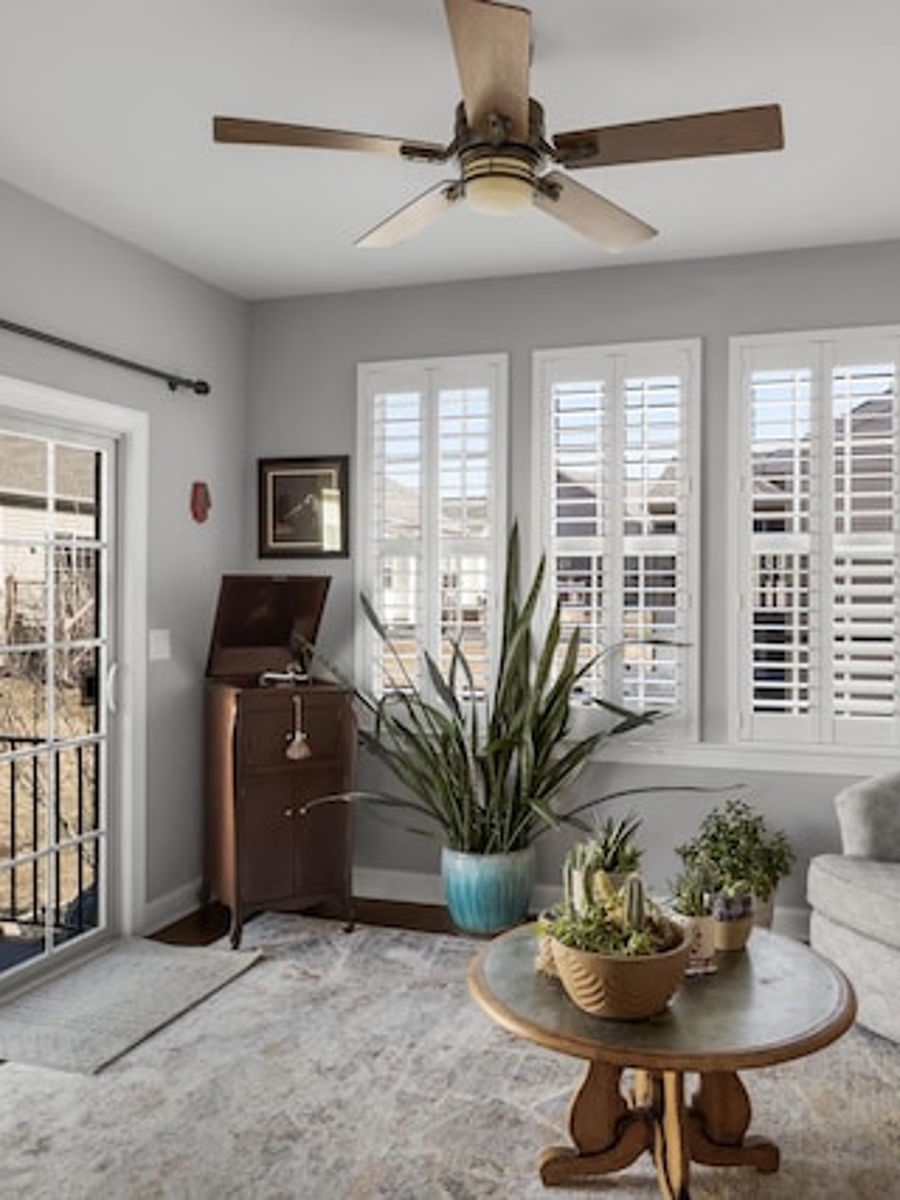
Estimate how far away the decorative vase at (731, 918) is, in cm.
241.2
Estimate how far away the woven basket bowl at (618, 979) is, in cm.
200.2
